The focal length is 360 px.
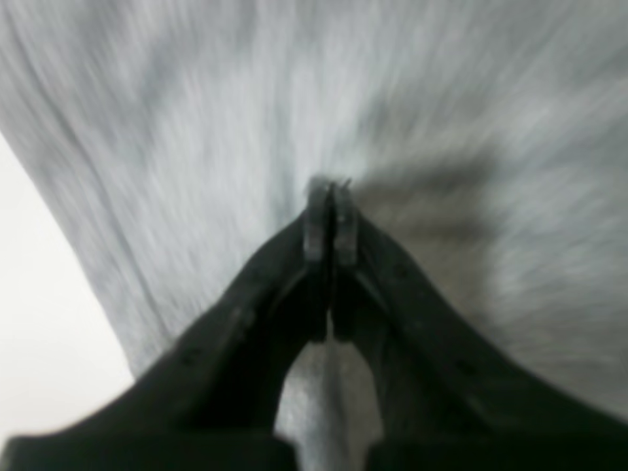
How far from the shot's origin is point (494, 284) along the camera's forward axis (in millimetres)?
133

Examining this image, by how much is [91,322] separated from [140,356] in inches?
1.13

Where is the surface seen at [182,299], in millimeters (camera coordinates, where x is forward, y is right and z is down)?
(156, -56, 28)

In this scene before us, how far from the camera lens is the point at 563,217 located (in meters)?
0.124

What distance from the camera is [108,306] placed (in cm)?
16.8

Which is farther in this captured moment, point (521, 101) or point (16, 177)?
point (16, 177)

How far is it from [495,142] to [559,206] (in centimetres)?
3.3

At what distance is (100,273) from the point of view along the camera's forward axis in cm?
16.5

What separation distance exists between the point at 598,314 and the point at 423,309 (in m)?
0.106

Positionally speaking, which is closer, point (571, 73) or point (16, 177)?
point (571, 73)

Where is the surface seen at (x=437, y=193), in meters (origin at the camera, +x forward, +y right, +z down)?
(0.130, 0.046, -0.016)

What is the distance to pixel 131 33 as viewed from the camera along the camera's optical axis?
144mm

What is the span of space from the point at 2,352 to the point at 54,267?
0.061 metres

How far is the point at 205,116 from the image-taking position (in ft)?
0.472

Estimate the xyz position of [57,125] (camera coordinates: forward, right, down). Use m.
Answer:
(0.157, -0.109, -0.047)

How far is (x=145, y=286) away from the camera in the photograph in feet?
0.525

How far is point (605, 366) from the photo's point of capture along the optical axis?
0.131m

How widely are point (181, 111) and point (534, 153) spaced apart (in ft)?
0.442

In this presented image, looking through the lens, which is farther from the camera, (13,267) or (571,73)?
(13,267)

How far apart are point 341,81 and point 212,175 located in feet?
0.206

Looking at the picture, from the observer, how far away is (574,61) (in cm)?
11.5
